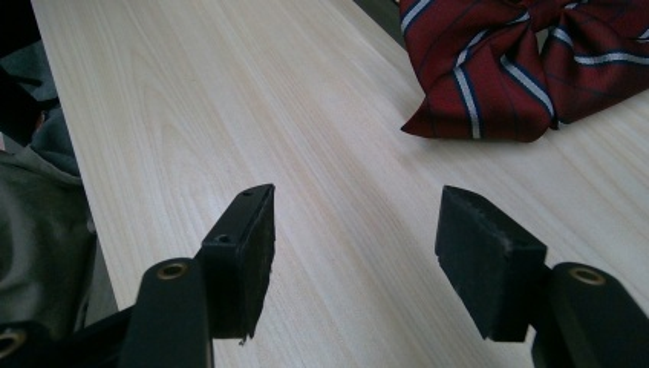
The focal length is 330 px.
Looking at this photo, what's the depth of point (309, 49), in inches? 8.9 in.
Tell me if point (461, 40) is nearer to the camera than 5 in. No.
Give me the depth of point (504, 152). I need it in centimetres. 17.7 cm.
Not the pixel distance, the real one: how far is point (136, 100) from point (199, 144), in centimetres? 7.2 cm.
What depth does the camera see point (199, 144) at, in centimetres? 21.9 cm.
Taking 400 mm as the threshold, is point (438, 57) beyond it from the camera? No.
